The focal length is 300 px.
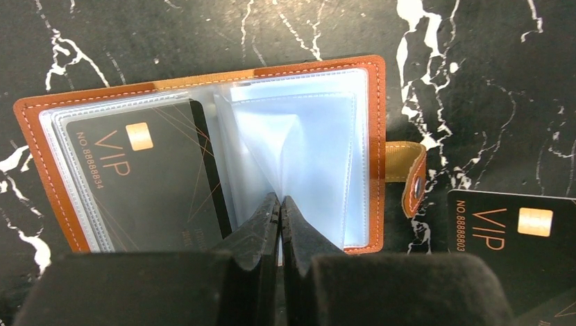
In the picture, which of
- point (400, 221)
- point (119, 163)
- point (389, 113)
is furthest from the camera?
point (400, 221)

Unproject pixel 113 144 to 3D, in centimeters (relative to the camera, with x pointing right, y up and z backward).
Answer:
(-7.3, 0.8, -12.4)

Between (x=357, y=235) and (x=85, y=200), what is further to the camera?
(x=357, y=235)

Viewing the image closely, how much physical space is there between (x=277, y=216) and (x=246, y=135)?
3.7 centimetres

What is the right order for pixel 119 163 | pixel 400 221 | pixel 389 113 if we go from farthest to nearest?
pixel 400 221 → pixel 389 113 → pixel 119 163

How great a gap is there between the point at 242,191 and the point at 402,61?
9.5 centimetres

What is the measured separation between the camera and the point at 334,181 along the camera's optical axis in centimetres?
13.4

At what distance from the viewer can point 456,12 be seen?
13.5 centimetres

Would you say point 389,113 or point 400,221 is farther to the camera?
point 400,221

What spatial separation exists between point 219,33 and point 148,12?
1.16 inches

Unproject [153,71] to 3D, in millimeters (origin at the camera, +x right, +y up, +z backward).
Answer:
(-59, 40, -129)

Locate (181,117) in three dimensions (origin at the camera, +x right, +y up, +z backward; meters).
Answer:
(-0.045, 0.019, -0.126)

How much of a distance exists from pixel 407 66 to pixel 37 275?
21.6cm

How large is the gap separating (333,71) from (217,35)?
0.174 feet

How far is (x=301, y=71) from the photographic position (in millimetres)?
136

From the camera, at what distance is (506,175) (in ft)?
0.542

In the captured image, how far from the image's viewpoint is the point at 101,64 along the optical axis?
0.126 metres

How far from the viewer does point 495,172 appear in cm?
16.4

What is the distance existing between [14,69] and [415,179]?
177 mm

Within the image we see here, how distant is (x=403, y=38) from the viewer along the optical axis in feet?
0.447

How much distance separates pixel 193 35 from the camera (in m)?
0.126

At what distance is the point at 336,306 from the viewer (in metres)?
0.030

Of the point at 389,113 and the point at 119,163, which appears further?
the point at 389,113
